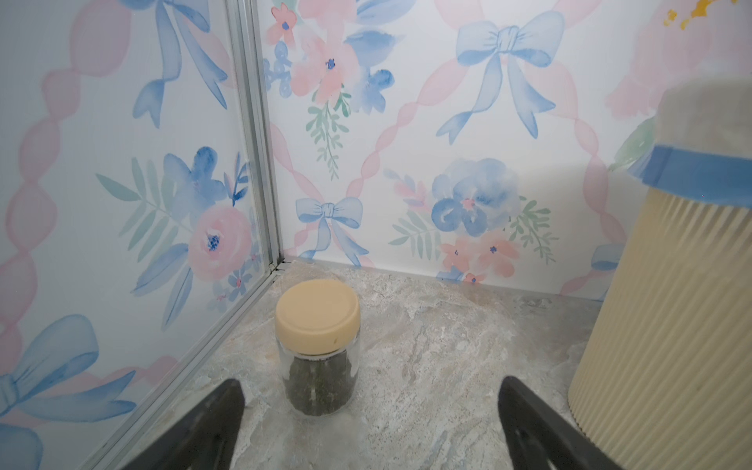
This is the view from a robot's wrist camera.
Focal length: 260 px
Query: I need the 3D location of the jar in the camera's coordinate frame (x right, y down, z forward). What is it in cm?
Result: (-4.8, 6.7, 23.9)
